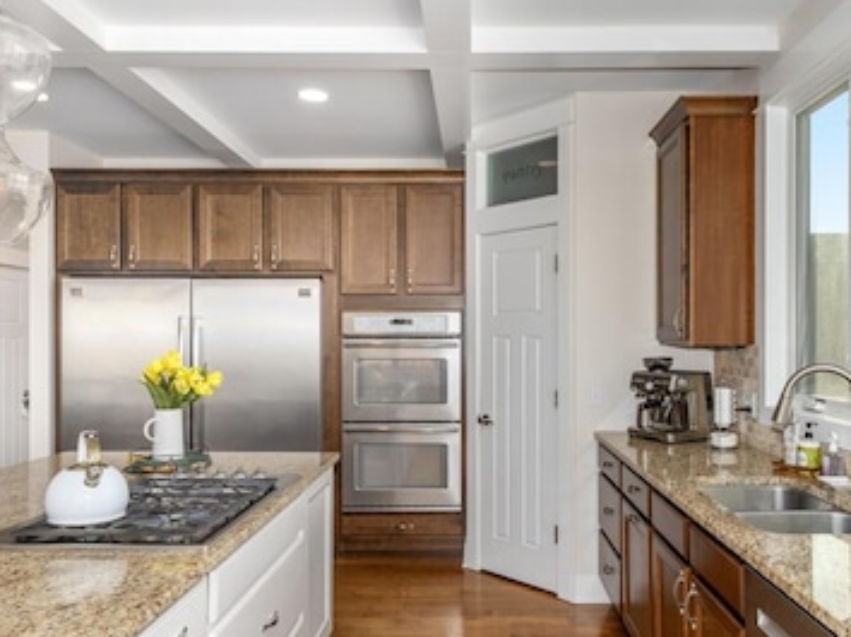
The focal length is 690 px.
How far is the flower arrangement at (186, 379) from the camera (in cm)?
260.5
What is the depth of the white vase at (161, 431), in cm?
263.5
